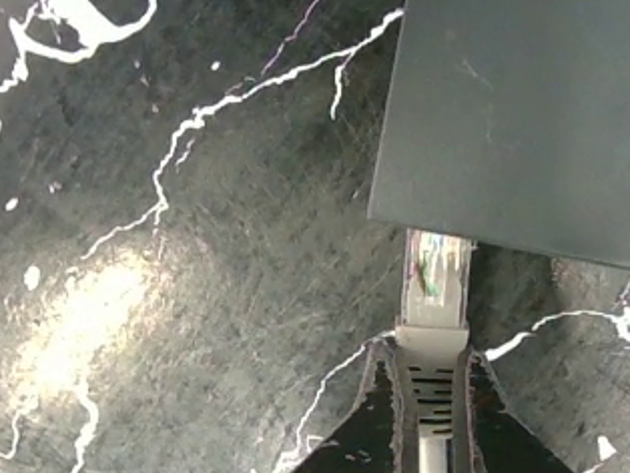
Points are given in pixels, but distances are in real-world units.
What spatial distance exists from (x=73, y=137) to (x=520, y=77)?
90mm

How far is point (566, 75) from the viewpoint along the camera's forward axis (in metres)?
0.122

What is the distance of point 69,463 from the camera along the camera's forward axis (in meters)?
0.170

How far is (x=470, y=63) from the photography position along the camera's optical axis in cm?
12.5

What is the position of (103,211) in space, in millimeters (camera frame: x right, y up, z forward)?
(-41, 5, 165)

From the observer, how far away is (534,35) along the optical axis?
0.123 metres

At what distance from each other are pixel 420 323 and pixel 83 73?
8.3cm

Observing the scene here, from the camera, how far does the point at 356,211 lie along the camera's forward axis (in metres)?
0.156

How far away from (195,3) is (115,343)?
2.73 inches

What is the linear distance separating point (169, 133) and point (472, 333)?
0.235 feet

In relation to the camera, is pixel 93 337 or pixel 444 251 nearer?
pixel 444 251

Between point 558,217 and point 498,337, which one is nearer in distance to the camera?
point 558,217

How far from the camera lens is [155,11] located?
161mm

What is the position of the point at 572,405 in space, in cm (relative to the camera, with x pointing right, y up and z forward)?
(5.2, -3.4, 15.1)

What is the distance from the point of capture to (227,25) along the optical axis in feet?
0.520

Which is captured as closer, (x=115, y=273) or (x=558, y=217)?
(x=558, y=217)

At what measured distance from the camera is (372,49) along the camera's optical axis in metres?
0.154

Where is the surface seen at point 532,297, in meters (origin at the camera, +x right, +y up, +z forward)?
(0.043, -0.012, 0.151)

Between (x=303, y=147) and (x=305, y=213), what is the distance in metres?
0.013

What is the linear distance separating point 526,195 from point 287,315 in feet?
0.188

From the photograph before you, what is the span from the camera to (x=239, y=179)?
16.0 cm
